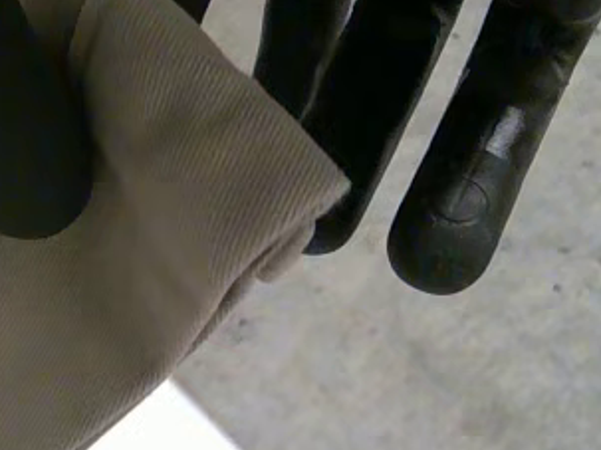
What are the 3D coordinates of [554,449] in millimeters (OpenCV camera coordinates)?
(184, 165, 589)

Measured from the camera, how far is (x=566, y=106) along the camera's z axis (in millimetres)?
573

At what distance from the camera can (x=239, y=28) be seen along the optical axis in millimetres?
609

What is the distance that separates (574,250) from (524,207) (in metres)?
0.05

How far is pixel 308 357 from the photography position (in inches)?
24.25

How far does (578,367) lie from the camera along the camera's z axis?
0.58 metres

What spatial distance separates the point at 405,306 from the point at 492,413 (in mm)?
102

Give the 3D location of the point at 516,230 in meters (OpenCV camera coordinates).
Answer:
(0.153, 0.005, 0.584)

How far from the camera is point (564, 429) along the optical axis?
0.59 m

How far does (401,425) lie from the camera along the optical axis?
0.61m

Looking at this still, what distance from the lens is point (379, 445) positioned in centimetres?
61.1

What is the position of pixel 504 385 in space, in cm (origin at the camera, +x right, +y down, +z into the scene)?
(14.9, 11.9, 59.3)

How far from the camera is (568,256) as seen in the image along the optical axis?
57.9 cm

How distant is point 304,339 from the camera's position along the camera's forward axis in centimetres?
61.6

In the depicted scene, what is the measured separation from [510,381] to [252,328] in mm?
197

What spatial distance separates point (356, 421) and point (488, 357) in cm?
11.1
